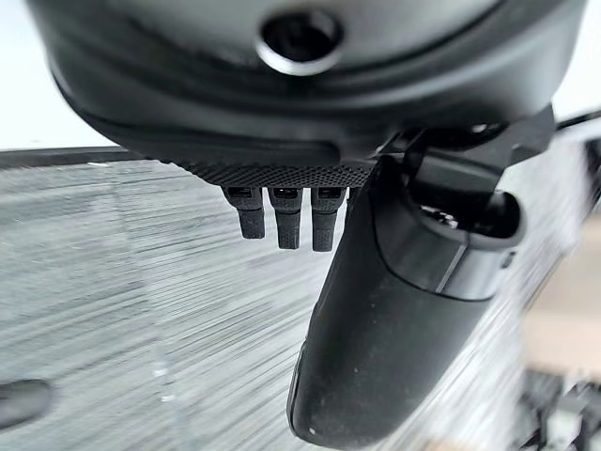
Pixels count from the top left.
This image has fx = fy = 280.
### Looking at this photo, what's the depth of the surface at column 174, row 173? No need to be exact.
55 centimetres.

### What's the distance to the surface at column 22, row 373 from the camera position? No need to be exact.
41 centimetres.

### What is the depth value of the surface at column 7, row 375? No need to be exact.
40 centimetres.

